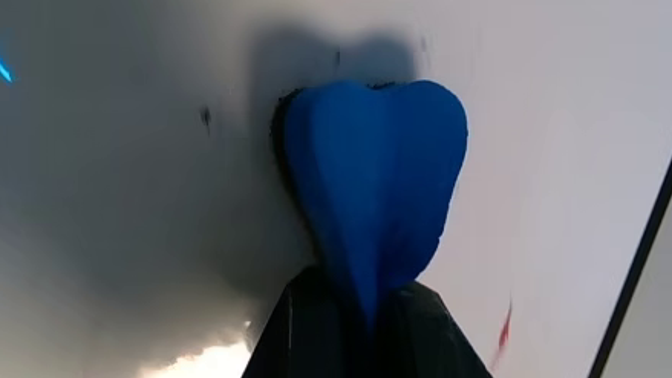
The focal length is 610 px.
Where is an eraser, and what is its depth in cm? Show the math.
Pixel: (375, 195)
Edges: (307, 227), (465, 157)
Span in pixels = sqrt((465 - 307)^2 + (227 - 157)^2) = 173 px
True span: about 3.3 cm
Depth = focal length * true span / span in pixels = 610 * 3.3 / 173 = 11.6 cm
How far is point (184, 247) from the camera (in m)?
0.114
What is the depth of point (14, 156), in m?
0.094
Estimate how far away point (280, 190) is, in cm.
12.0
